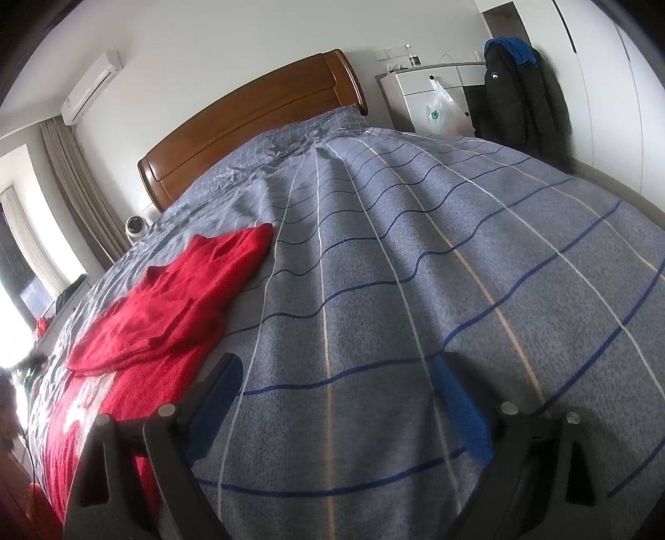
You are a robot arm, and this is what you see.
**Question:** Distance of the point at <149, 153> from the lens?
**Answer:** 1437 millimeters

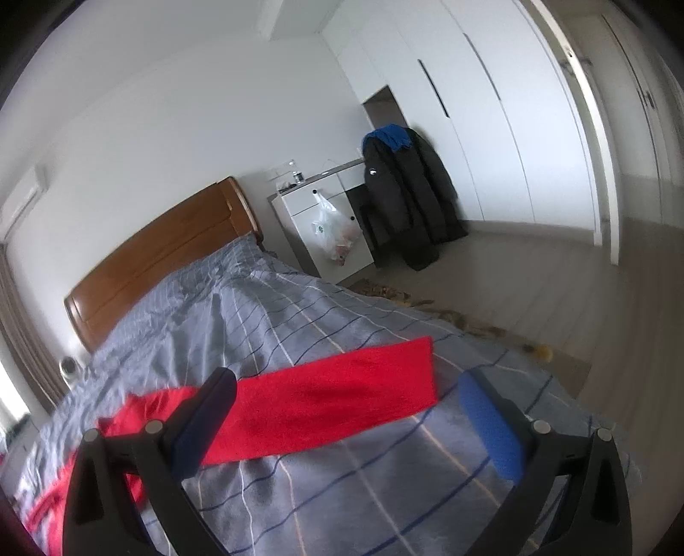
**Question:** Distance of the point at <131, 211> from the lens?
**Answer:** 1435 millimeters

